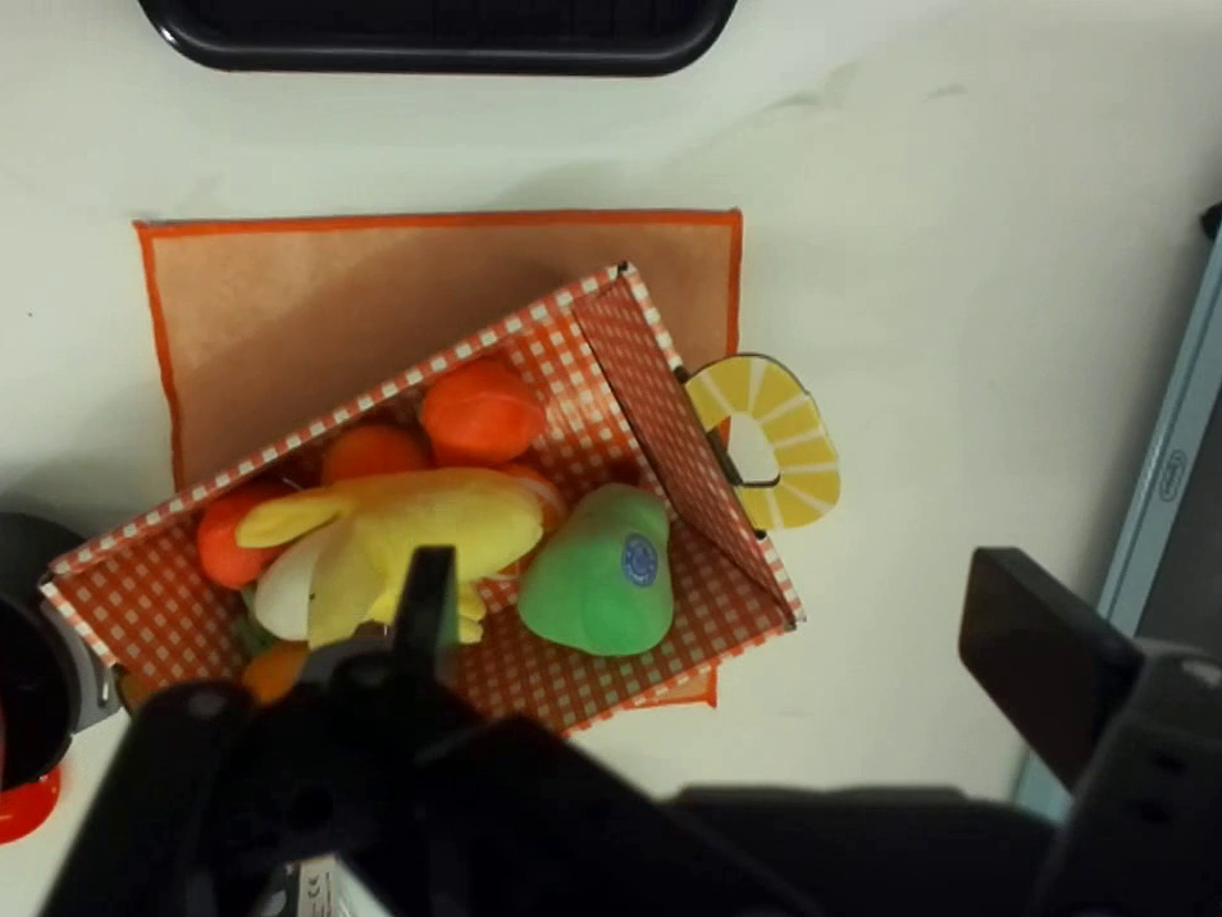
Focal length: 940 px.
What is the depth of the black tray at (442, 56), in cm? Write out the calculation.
Real span ≈ 22.3 cm
Edges: (164, 39), (716, 39)
Span in the image = 716 - 164 = 552 px
Depth = focal length × real span / span in the image = 940 × 22.3 / 552 = 38.0 cm
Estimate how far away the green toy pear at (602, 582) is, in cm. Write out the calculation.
Real span ≈ 7.7 cm
Edges: (579, 651), (635, 487)
Span in the image = √((635 - 579)² + (651 - 487)²) = 173 px
Depth = focal length × real span / span in the image = 940 × 7.7 / 173 = 41.8 cm
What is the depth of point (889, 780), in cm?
56.1
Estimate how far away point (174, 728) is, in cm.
10.4
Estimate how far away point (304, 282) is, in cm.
43.5
